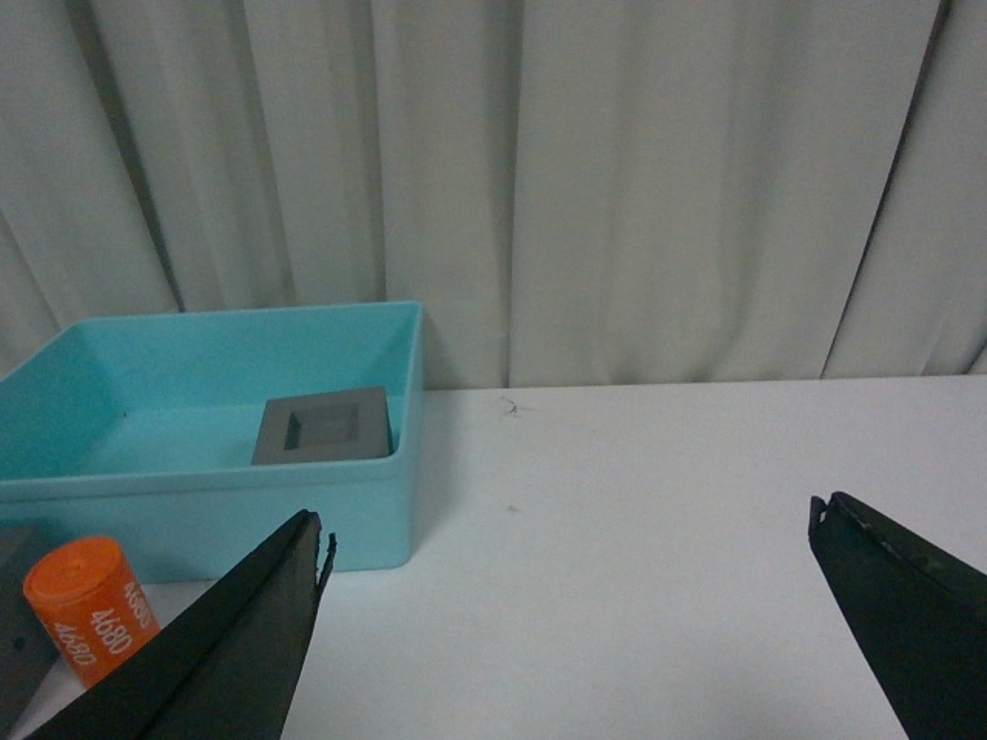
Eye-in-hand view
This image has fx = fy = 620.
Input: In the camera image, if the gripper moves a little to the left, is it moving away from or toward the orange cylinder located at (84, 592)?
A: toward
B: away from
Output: A
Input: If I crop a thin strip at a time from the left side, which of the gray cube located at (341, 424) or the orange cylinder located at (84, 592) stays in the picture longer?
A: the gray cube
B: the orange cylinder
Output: A
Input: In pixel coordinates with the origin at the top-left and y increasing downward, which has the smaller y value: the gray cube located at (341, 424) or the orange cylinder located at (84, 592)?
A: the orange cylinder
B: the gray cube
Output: B
